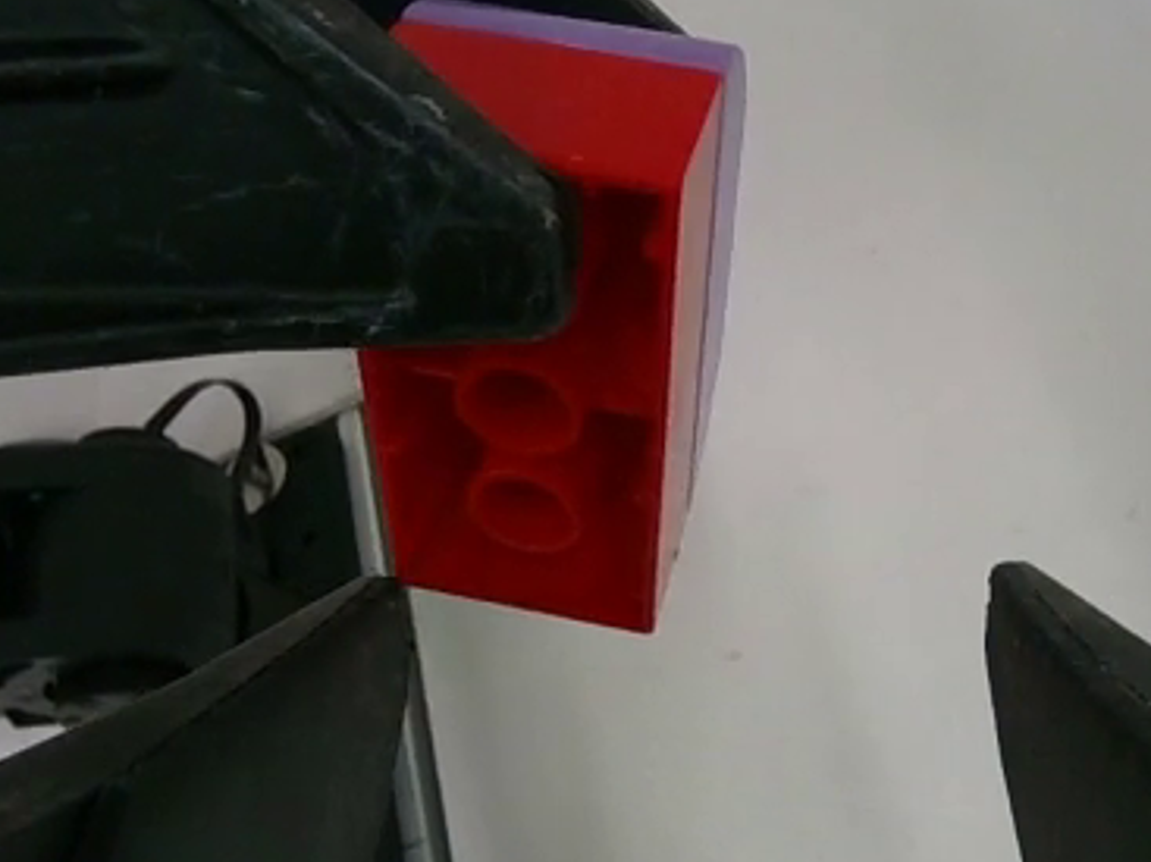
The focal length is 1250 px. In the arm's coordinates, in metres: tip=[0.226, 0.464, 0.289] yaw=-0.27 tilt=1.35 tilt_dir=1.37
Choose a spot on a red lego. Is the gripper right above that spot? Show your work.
Red lego: pixel (553, 380)
Going straight down, the gripper lands at: (697, 595)
Gap right in the picture ≈ -0.001 m
Gap up in the picture ≈ 0.008 m
Picture right, in the arm's axes = (cos(yaw), sin(yaw)) = (cos(-0.27), sin(-0.27)) = (0.964, -0.267)
Picture up, in the arm's axes = (-sin(yaw), cos(yaw)) = (0.267, 0.964)
Move = gap right × picture right + gap up × picture up = -0.001 × (0.964, -0.267) + 0.008 × (0.267, 0.964) = (0.001, 0.008) m
Target = tip + move = (0.226, 0.464) + (0.001, 0.008) = (0.227, 0.472) m
Distance to move = √(0.001² + 0.008²) = 0.008 m
Lined up (within 0.02 m)? 0.008 < 0.02, so yes
